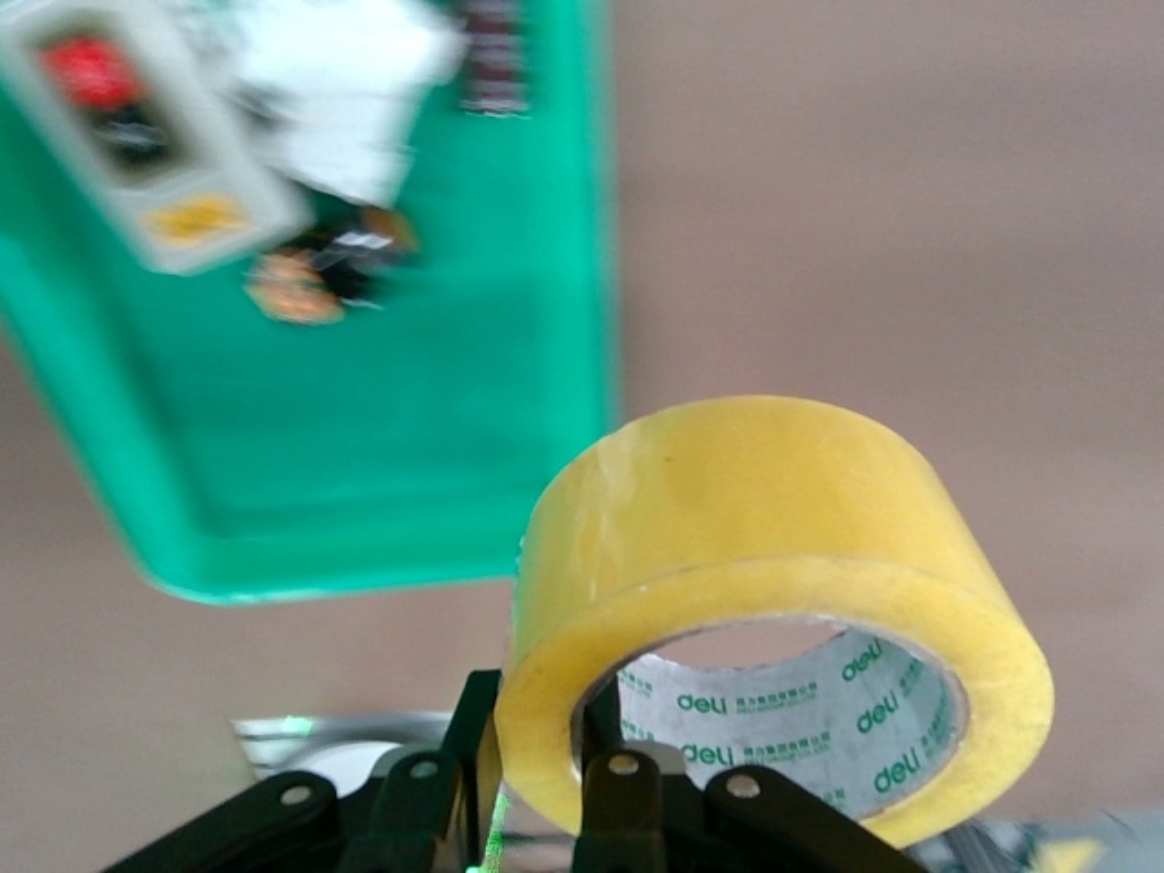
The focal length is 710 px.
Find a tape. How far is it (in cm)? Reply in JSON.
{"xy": [721, 513], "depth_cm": 11.6}
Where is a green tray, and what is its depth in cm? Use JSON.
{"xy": [377, 450], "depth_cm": 39.2}
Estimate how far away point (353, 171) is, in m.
0.275
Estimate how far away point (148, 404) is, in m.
0.360
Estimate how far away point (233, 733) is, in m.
0.529
